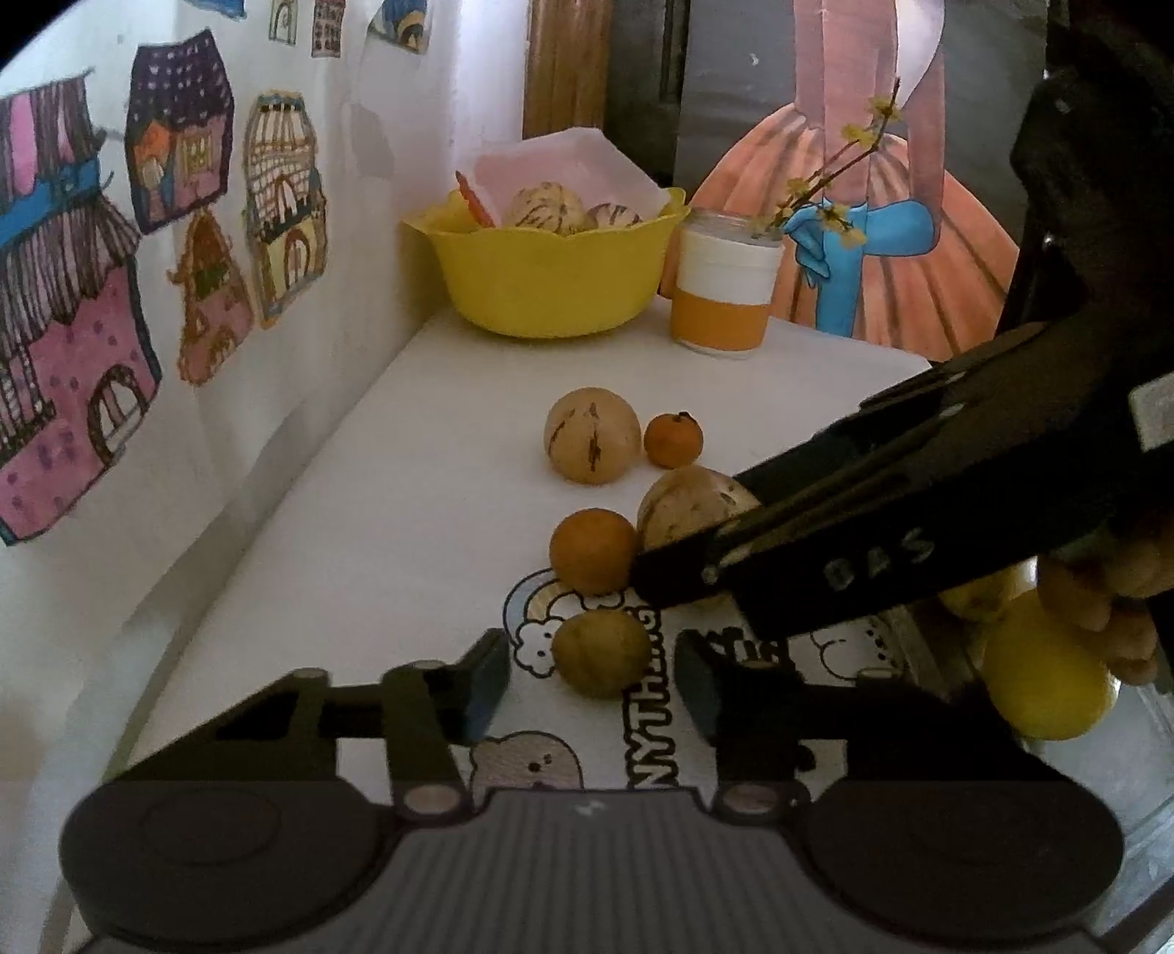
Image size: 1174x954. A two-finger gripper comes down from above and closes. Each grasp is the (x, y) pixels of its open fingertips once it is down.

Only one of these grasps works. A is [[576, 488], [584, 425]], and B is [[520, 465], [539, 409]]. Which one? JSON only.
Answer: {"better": "A", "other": "slips"}

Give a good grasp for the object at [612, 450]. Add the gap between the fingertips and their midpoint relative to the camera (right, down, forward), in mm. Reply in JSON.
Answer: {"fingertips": [[508, 448], [675, 462]], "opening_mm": 79, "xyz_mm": [1, -25, 254]}

